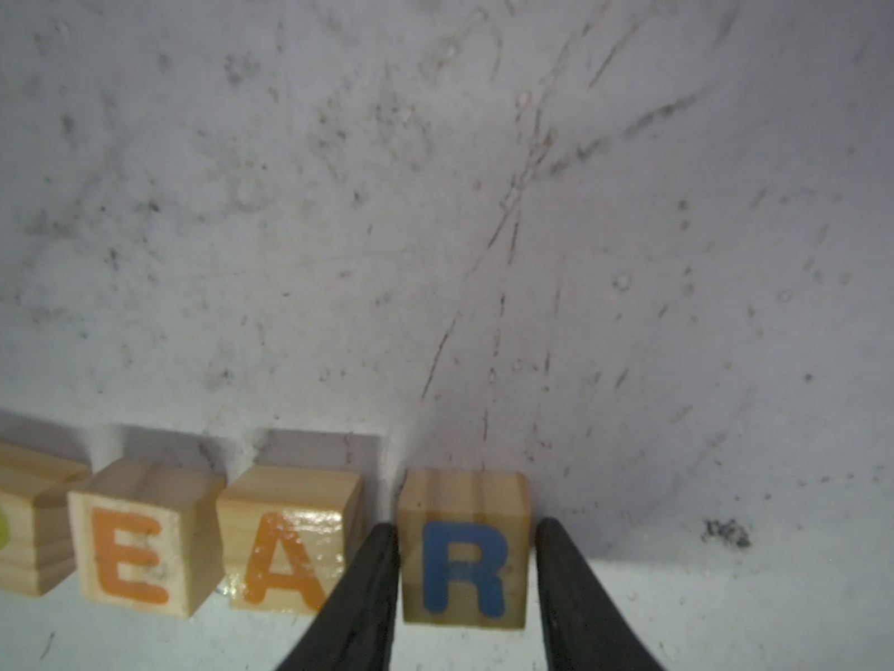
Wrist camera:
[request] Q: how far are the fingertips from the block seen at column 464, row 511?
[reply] around 0.6 inches
